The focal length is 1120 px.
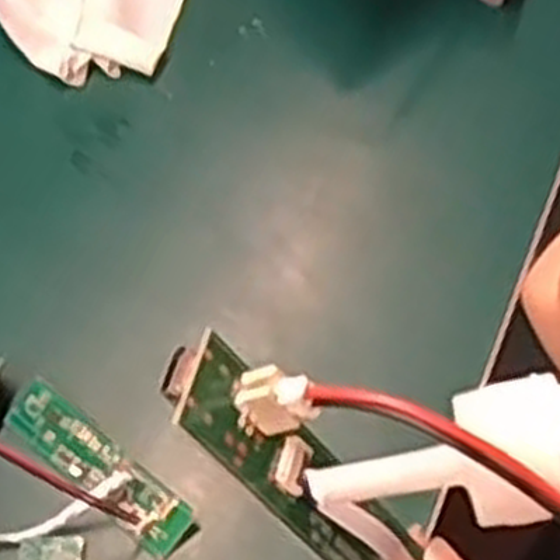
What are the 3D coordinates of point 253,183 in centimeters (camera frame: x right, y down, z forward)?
(-1.1, -4.1, 47.9)

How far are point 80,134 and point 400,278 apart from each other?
15.4 centimetres

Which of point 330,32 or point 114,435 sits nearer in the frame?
point 114,435

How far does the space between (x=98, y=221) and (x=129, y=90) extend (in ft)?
0.224

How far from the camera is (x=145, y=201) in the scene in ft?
1.543

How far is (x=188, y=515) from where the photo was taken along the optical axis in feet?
1.297

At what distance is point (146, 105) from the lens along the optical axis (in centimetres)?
49.7

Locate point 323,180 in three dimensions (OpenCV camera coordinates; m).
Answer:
(0.018, -0.042, 0.479)

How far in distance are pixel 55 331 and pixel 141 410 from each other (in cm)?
5.1

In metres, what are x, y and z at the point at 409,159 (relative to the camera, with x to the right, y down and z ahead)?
(0.054, -0.050, 0.483)

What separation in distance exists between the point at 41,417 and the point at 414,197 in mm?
179

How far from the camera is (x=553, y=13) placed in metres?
0.513

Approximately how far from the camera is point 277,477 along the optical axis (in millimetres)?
164

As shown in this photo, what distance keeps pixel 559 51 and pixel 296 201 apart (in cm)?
13.6

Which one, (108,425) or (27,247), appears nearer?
(108,425)

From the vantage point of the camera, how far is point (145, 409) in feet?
1.365

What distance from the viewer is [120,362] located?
0.429 m

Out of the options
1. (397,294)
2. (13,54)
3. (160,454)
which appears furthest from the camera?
(13,54)

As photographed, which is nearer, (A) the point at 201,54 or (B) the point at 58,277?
(B) the point at 58,277

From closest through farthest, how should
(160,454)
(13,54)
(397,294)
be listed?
(160,454)
(397,294)
(13,54)

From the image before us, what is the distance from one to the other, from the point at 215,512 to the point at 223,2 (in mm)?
243

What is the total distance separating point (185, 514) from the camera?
39.5cm

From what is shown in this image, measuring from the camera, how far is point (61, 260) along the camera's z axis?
457mm
